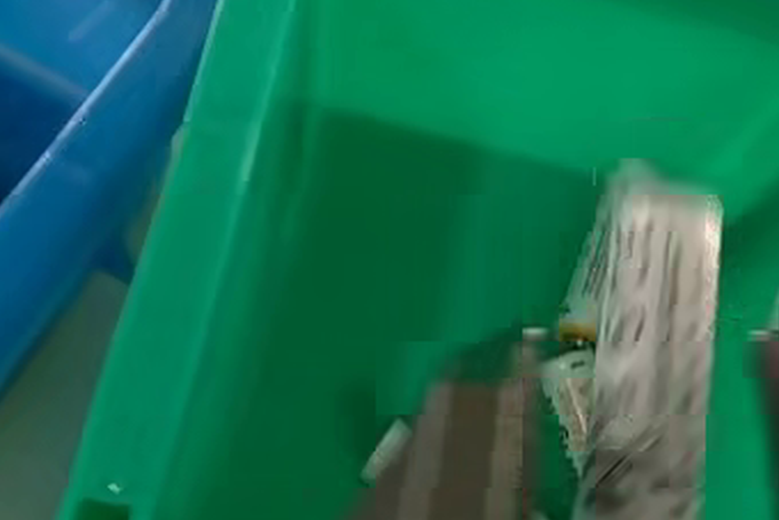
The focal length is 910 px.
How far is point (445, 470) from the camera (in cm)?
6.8
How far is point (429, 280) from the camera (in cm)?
20.0
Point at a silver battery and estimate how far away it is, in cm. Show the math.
Location: (638, 516)
Edge pixels: (594, 384), (708, 393)
Apparent size = sqrt((708 - 594)^2 + (393 - 384)^2) = 114 px
Actual size ≈ 2.0 cm
Distance = focal length * actual size / apparent size = 910 * 2.0 / 114 = 16.0 cm
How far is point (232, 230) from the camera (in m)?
0.118
